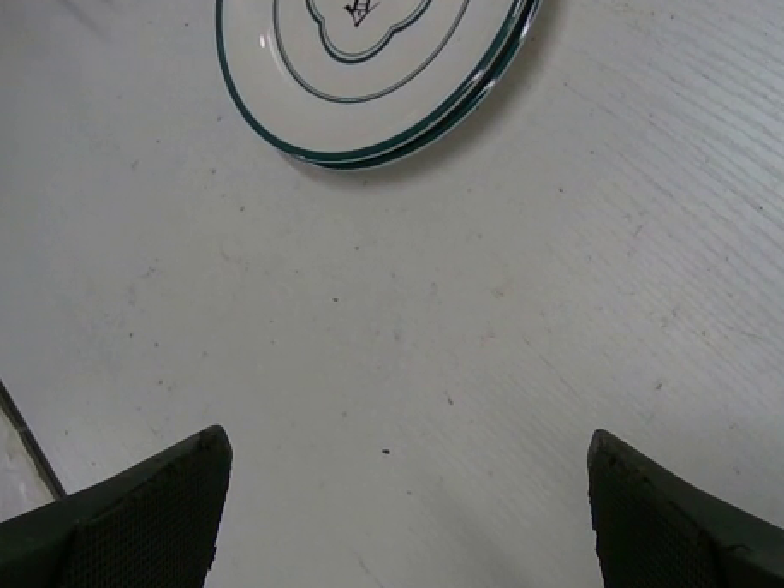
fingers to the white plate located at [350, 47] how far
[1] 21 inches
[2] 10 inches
2
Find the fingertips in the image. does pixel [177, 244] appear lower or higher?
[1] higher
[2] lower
1
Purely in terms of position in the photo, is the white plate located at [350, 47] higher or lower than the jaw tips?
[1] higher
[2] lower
1
